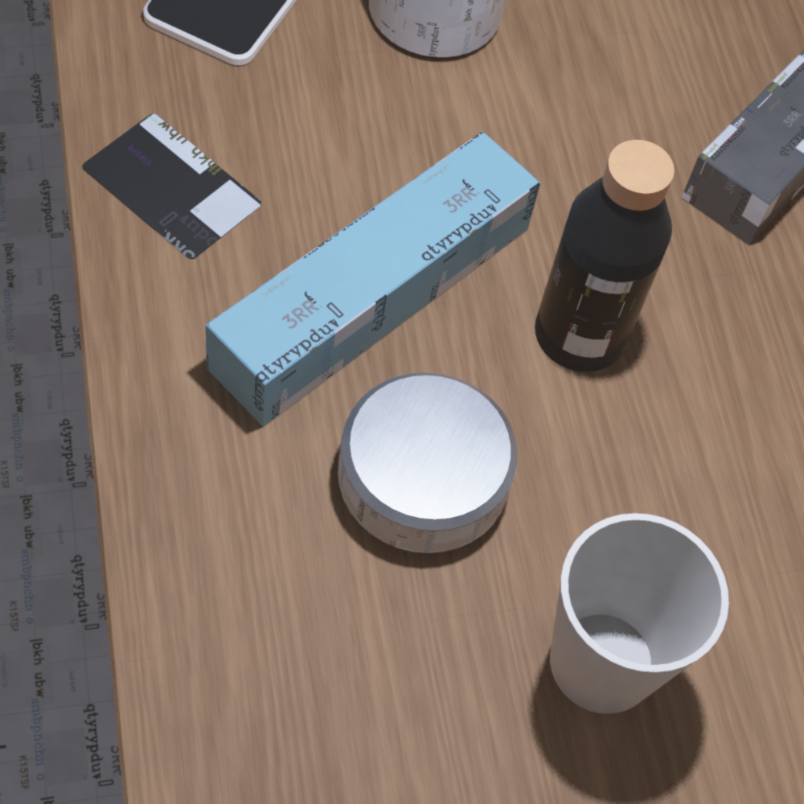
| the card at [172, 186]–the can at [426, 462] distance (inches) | 8.9 |
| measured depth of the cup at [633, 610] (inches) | 29.3 |
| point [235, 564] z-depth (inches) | 29.7 |
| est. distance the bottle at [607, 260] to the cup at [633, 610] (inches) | 6.5 |
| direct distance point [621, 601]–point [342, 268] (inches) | 8.4 |
